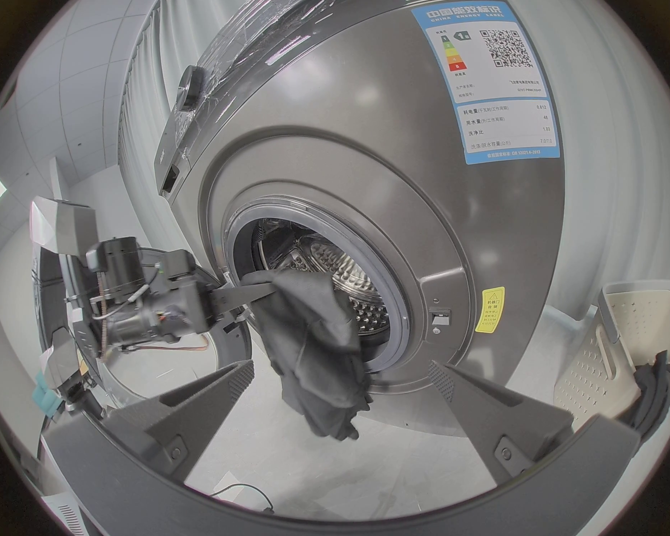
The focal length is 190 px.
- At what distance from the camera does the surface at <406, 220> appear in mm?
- Approx. 137mm.
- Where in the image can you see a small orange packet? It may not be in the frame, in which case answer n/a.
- n/a
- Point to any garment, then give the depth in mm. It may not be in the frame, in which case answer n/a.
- <316, 352>, 229mm
